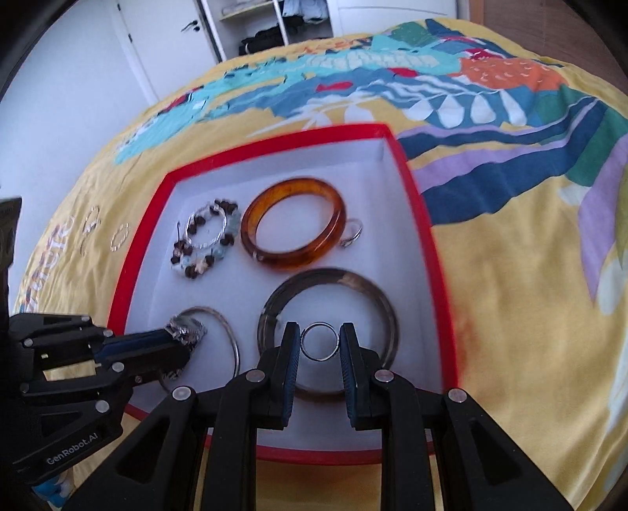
The distance from the camera to point [345, 147] is one hundred seventy-six millimetres.
Point [363, 136] is at a depth of one hundred sixty-eight millimetres.
Point [404, 270] is at a depth of one hundred thirty-one millimetres.
From where the picture was taken, point [351, 369] is about eighty-five millimetres away.
